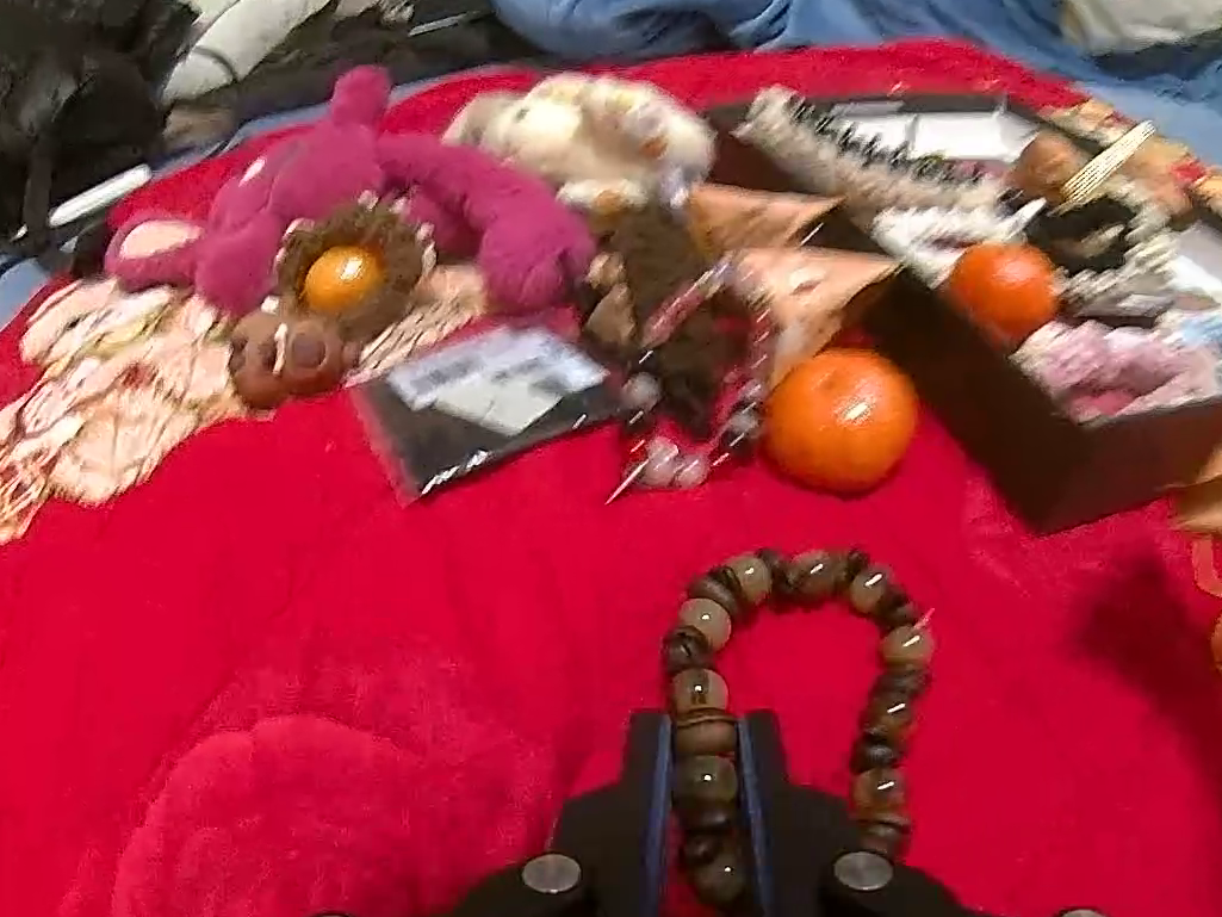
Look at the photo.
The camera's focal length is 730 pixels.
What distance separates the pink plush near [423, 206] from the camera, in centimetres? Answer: 27.1 centimetres.
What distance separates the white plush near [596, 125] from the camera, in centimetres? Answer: 26.6 centimetres.
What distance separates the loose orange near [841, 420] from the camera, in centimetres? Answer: 18.2 centimetres.
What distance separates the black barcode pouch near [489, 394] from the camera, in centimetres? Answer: 20.8 centimetres.
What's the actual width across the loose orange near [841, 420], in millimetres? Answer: 39 millimetres.
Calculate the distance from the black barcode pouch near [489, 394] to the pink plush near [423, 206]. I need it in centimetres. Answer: 12.9 centimetres.
